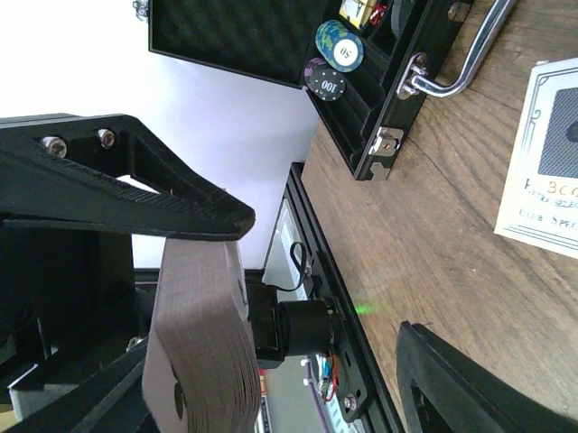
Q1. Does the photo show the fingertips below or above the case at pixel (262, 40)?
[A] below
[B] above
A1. A

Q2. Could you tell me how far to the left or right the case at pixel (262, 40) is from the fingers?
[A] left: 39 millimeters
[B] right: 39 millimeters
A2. A

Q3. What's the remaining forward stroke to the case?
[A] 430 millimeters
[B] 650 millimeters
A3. A

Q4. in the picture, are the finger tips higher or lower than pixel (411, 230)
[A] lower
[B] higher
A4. A

